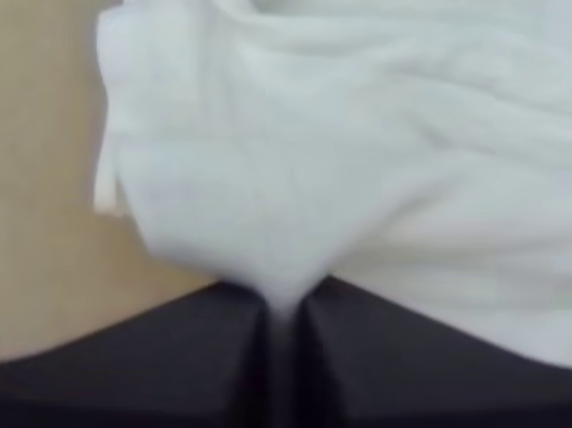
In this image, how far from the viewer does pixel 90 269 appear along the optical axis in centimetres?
20.5

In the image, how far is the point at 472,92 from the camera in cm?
20.1

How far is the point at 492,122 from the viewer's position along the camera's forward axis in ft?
0.658

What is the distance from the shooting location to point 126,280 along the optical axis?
208mm

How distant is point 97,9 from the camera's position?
0.204 m
